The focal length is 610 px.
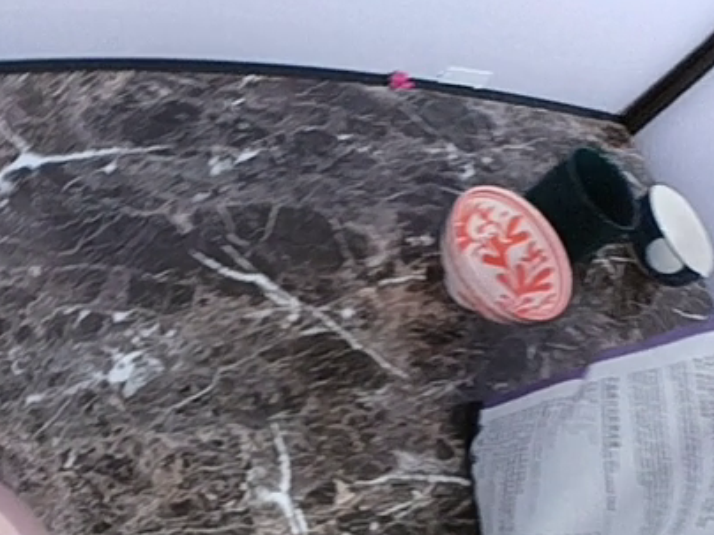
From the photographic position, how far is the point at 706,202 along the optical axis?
771mm

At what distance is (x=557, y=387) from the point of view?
33.3 centimetres

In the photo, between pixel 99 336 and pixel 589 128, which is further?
pixel 589 128

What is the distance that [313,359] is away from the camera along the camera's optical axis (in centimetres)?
39.3

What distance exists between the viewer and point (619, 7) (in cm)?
61.4

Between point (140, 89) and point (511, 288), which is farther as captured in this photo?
point (511, 288)

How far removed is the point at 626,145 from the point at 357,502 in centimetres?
63.6

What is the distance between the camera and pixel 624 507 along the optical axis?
263 millimetres

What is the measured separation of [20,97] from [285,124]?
0.210 metres

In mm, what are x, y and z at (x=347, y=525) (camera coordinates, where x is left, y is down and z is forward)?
(4, 157, 348)

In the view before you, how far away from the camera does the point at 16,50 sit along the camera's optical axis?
405mm

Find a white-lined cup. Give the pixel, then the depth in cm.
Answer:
(676, 232), 60.9 cm

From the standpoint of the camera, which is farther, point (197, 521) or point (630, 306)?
point (630, 306)

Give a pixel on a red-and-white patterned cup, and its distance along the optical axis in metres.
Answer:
[508, 255], 0.498 metres

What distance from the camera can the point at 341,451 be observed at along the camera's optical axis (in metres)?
0.370

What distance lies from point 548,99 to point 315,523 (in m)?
0.626

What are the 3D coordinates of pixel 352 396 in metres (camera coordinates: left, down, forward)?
(0.002, 0.084, 0.393)

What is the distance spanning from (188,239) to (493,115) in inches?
15.18

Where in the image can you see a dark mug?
(591,196)

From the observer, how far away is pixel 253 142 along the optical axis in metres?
0.459
